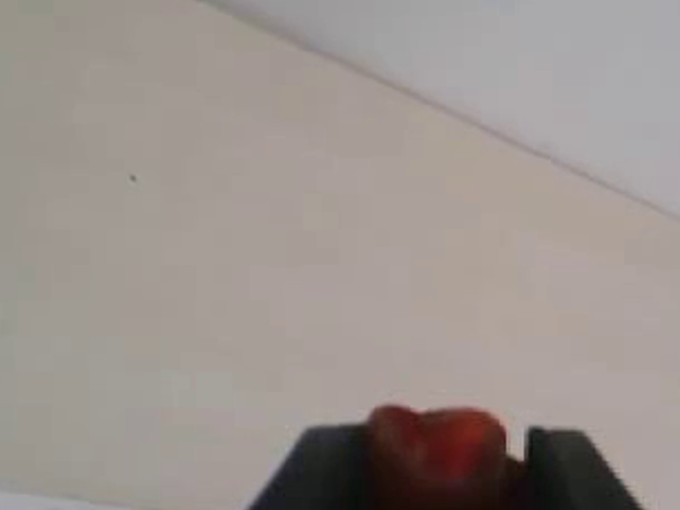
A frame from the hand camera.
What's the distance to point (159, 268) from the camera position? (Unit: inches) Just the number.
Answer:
15.1
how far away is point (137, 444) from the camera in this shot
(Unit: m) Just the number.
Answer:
0.351
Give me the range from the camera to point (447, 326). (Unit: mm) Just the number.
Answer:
463
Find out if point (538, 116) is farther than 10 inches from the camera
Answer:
yes
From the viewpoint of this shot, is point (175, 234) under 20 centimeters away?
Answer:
no
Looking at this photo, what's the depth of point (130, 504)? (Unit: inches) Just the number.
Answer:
13.4
